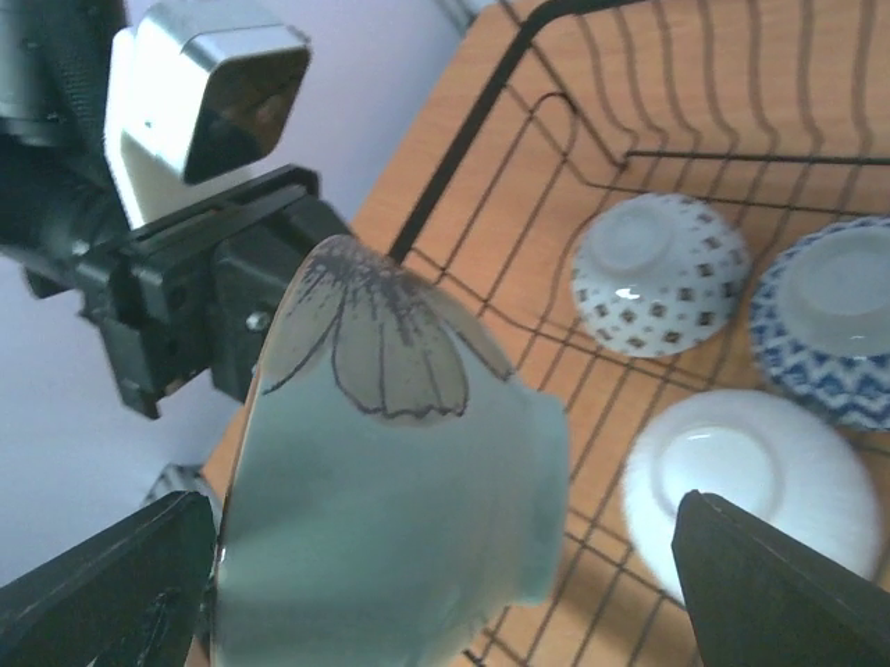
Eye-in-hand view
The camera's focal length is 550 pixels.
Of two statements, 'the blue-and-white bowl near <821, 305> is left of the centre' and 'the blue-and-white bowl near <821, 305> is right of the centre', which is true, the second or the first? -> the second
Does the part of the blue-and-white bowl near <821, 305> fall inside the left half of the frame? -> no
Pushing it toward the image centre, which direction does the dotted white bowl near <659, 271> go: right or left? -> left
